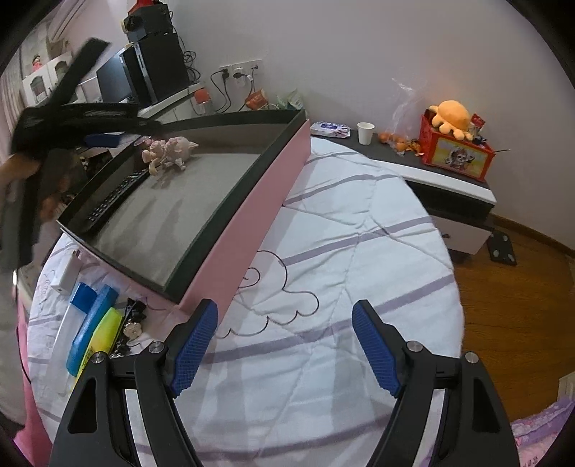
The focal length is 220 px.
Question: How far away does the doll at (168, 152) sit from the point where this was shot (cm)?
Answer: About 25.1 cm

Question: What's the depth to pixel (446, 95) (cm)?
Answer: About 59.9 cm

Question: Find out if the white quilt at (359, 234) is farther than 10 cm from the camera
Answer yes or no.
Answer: Yes

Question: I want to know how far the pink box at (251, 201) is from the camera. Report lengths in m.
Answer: About 0.152 m

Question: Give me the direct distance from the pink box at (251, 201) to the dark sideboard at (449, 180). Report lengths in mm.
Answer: About 881 mm

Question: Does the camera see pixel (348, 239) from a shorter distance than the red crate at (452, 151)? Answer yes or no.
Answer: Yes

